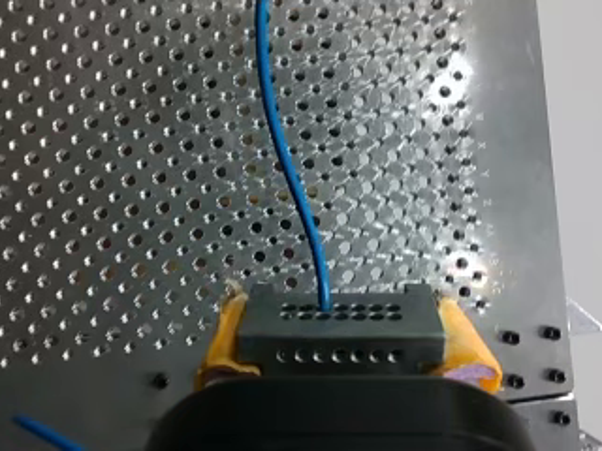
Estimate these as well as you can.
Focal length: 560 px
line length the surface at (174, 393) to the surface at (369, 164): 20.4 cm
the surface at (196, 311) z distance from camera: 38.5 cm
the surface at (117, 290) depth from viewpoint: 38.4 cm
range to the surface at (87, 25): 38.8 cm
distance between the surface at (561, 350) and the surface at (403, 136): 18.8 cm
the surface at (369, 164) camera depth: 39.0 cm
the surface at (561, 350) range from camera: 39.0 cm
